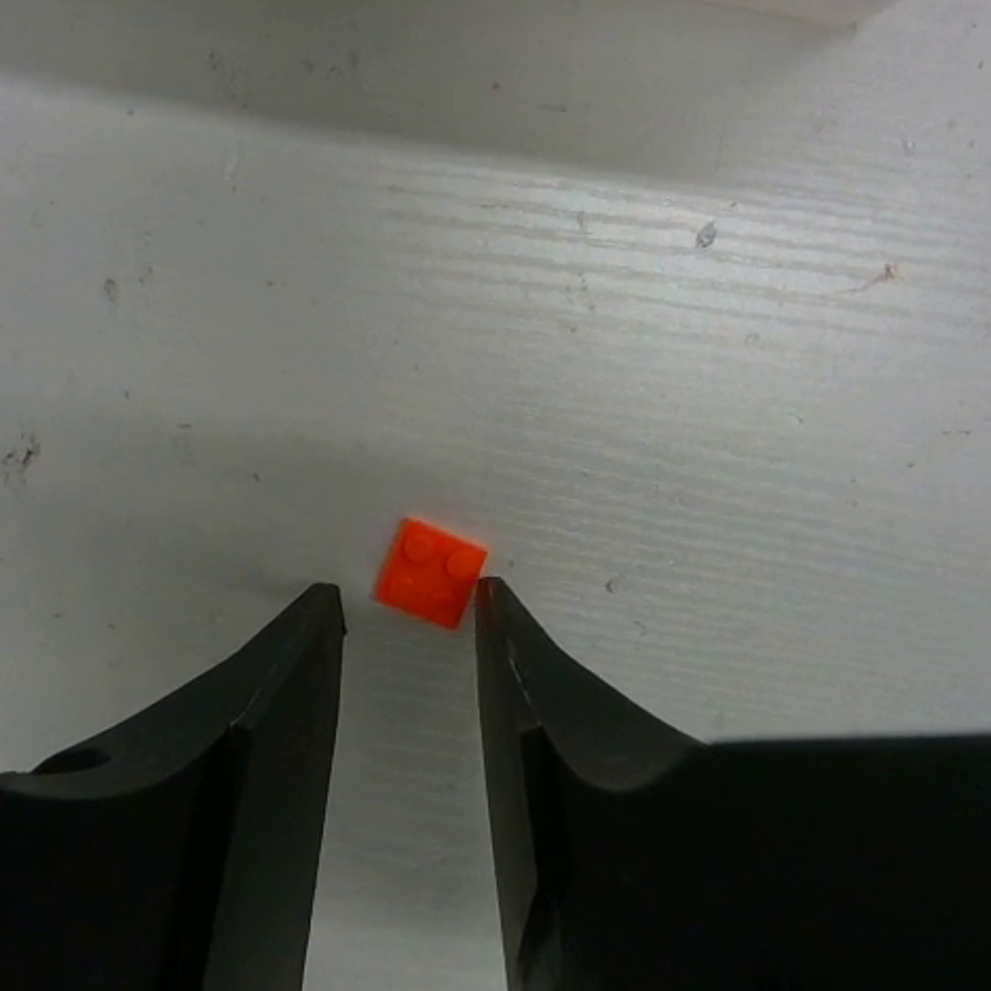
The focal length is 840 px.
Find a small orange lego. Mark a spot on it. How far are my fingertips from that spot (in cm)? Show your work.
Where the fingertips would meet: pixel (408, 598), depth ≈ 14.9 cm
Small orange lego: pixel (429, 573), depth ≈ 15.2 cm
Ahead = object depth − fingertip depth = 15.2 − 14.9 = 0.3 cm
Right of the fingertips ≈ 0.4 cm
Down from the fingertips ≈ -0.4 cm
Total distance = √(ahead² + right² + down²) = √(0.3² + 0.4² + (-0.4)²) = 0.6 cm
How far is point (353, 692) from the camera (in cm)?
15.5
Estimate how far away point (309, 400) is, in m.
0.15
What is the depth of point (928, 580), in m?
0.15
